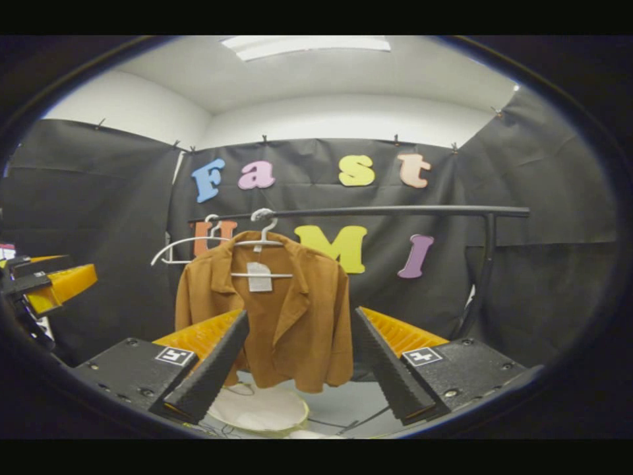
1. If I drew a straight line from the spot at (x=434, y=193) to the spot at (x=317, y=303), how long would it be in millimetres? Format: JSON
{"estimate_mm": 813}
2. How far from the camera would you say the spot at (x=317, y=303) is in millimetres? Format: JSON
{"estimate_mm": 430}
3. Looking at this photo, what's the depth of the spot at (x=434, y=193) in millimetres? Format: JSON
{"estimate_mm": 816}
